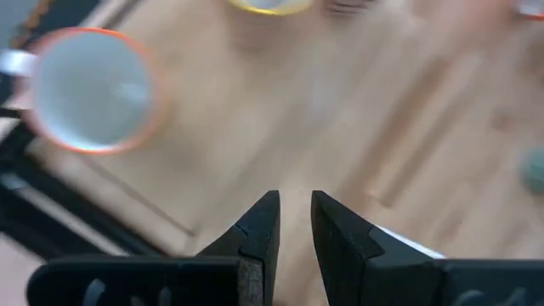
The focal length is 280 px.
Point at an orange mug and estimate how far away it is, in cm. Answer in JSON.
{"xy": [83, 71], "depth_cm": 19.3}
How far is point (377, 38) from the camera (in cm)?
39.2
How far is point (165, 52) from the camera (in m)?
0.29
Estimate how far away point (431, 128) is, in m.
0.41
